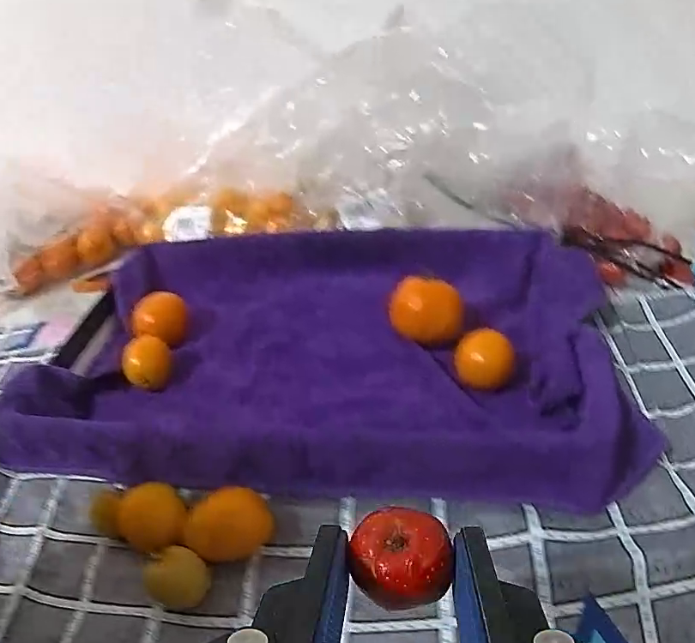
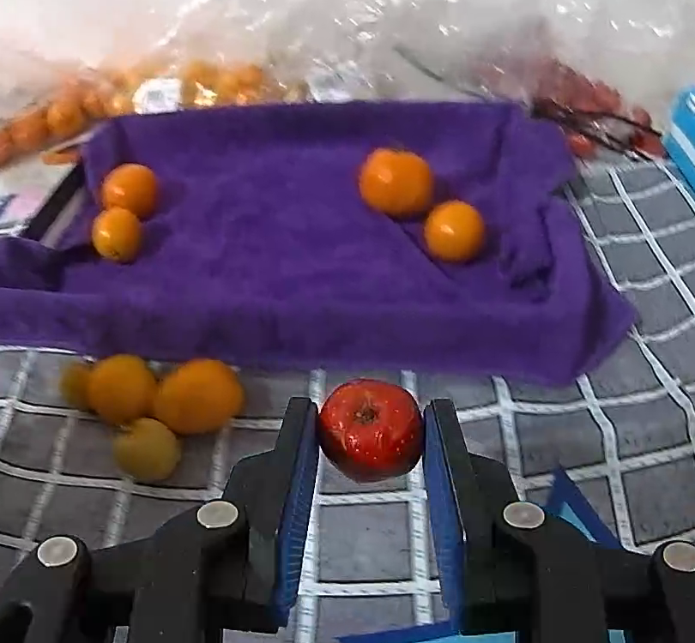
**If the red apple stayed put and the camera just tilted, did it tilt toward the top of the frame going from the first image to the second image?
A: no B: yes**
A

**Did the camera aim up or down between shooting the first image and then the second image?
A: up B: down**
B

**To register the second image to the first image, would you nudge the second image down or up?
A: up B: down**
B

